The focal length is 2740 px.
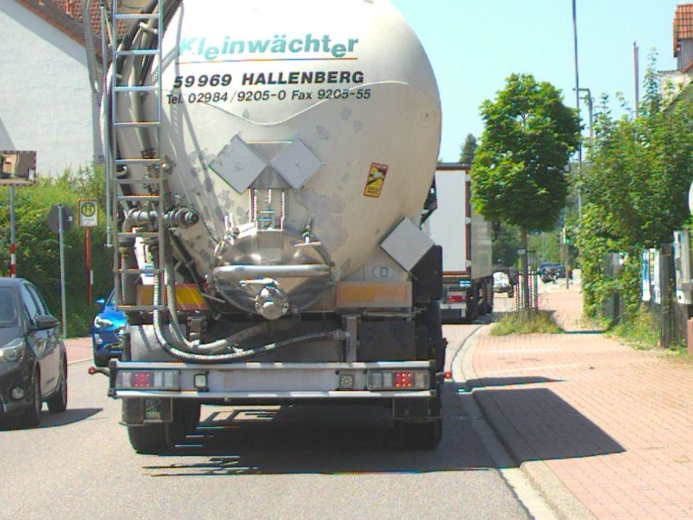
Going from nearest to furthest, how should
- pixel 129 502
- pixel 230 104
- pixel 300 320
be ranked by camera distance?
1. pixel 129 502
2. pixel 230 104
3. pixel 300 320

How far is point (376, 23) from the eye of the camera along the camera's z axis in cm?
1941

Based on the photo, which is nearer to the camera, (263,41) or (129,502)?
(129,502)

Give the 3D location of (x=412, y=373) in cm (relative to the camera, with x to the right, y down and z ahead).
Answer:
(46, 79, 1913)

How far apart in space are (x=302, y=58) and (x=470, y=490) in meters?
3.29

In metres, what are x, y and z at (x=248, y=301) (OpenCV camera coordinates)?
(-0.70, 0.29, 19.72)

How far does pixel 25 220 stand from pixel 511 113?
11.5 meters

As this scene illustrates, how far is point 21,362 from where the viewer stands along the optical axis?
88.9 feet

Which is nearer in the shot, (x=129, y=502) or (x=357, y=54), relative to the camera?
(x=129, y=502)

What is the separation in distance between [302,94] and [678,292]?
27253mm

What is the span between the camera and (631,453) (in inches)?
812

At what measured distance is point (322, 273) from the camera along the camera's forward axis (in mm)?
18855

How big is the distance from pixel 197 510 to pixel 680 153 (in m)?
33.6

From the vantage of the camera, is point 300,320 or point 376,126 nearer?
point 376,126

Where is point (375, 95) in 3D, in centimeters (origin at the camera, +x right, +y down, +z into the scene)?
(20, -115, 1926)

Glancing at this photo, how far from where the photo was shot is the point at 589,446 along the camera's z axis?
2155 centimetres

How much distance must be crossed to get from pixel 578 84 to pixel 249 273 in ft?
118

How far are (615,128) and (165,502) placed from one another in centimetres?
3192

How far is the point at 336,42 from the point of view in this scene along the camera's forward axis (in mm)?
19280

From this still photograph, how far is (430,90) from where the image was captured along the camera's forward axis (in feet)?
63.7

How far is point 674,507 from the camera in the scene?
16.1 metres

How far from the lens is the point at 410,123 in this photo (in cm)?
1941

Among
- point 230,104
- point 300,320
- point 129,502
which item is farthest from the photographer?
point 300,320
